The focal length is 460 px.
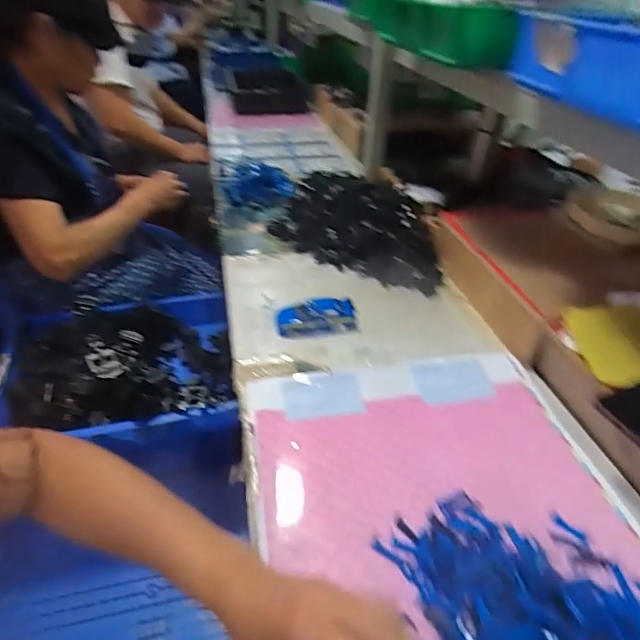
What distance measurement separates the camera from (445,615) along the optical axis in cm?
41.6

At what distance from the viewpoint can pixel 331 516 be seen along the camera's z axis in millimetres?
492

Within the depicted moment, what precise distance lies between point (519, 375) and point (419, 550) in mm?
319

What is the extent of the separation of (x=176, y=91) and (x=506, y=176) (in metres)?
1.93

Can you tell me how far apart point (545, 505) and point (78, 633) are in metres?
0.80

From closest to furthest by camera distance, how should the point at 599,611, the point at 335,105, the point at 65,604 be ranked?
the point at 599,611 → the point at 65,604 → the point at 335,105

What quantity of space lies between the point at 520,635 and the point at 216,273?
1108 mm

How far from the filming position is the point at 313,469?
542mm

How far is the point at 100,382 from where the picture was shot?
34.15 inches

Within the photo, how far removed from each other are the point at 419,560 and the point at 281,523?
0.15 metres

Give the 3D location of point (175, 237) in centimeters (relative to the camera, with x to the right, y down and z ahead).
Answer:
(-44.0, -25.2, 138.9)

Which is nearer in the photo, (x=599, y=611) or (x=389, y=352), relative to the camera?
(x=599, y=611)

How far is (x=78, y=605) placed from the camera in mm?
829

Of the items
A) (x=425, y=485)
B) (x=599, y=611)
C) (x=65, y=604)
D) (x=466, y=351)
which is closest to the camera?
(x=599, y=611)

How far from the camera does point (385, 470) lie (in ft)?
1.79

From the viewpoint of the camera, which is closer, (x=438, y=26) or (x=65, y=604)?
(x=438, y=26)

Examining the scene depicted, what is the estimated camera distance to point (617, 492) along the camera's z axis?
538 mm

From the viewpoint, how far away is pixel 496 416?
1.996ft

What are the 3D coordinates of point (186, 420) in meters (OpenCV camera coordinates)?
(-0.245, 0.185, 0.838)

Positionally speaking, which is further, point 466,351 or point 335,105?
point 335,105

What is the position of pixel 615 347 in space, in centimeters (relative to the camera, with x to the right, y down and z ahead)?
(39.5, 3.7, 61.2)

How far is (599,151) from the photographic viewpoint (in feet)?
1.77

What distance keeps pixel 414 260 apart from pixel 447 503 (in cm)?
51.4
